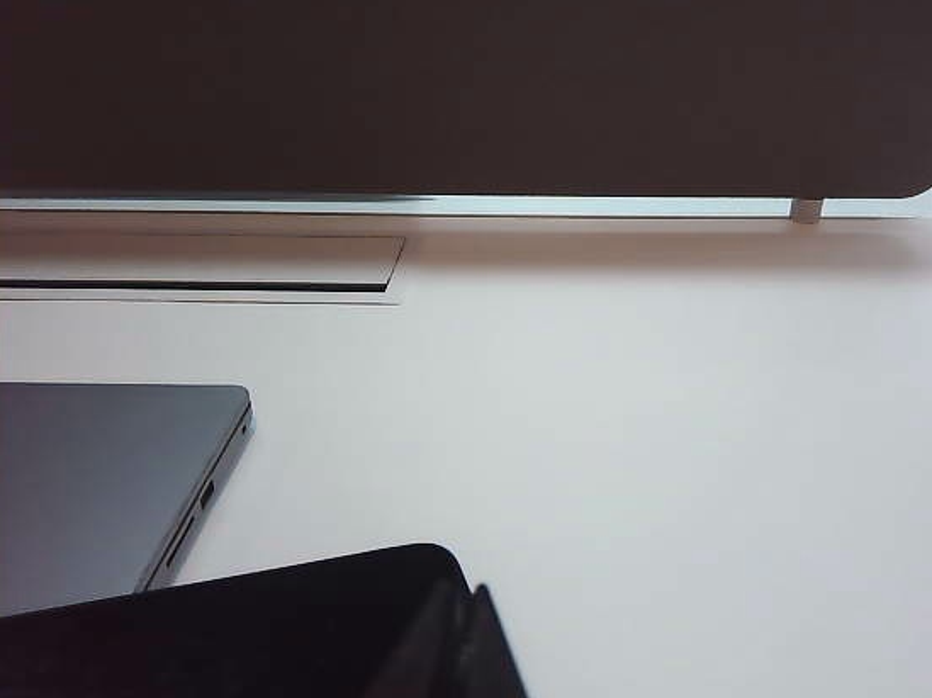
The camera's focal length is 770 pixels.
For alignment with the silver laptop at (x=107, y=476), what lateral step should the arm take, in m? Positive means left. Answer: 0.173
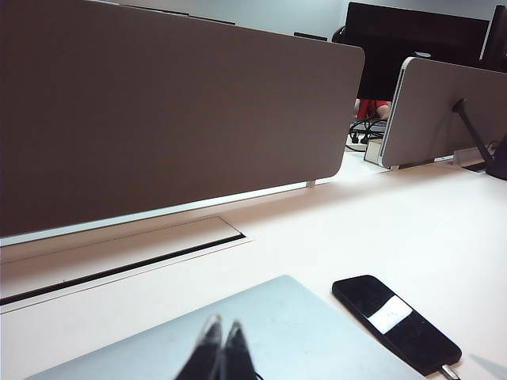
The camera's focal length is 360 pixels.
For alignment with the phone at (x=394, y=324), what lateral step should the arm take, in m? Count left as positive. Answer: -0.176
